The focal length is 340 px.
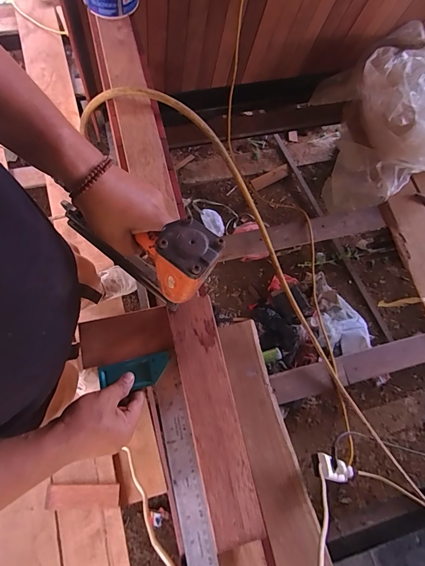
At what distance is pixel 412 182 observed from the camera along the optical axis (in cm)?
132.3

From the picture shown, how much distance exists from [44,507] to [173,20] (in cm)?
154.0

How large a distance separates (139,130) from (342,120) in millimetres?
1117

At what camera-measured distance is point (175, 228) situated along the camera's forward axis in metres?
0.348

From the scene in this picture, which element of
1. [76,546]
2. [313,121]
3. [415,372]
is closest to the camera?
[76,546]

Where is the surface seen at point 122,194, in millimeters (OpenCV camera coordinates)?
(-94, -93, 335)

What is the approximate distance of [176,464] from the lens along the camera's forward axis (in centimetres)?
47.6

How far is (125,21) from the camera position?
0.608 meters

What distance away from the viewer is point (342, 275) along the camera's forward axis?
7.007ft

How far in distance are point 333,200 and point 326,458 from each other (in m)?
0.954

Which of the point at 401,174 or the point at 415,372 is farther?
the point at 415,372

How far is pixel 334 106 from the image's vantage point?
1363 mm

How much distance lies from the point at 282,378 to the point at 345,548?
54.8 cm

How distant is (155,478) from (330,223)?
105.0 centimetres

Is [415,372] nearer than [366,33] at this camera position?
No

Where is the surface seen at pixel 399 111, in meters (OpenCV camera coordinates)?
(0.643, -0.600, 1.153)

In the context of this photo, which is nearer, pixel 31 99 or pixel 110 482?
pixel 31 99

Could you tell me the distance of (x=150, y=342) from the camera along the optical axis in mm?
497

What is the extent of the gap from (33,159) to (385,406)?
2.186 metres

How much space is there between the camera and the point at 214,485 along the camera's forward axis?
0.471m

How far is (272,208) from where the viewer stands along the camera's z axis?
6.964ft

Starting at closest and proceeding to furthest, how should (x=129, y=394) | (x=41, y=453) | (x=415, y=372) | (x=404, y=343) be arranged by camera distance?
1. (x=41, y=453)
2. (x=129, y=394)
3. (x=404, y=343)
4. (x=415, y=372)

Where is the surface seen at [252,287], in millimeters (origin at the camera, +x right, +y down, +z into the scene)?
(232, 9, 2103)
